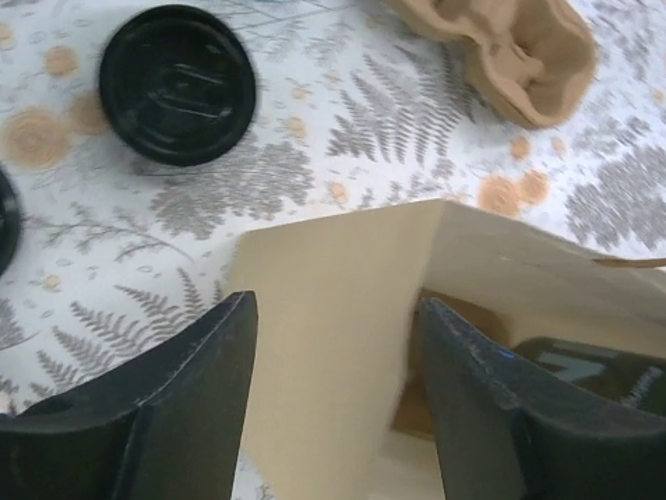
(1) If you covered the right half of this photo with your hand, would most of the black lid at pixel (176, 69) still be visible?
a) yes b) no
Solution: a
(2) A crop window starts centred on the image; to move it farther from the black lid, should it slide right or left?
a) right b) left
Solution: a
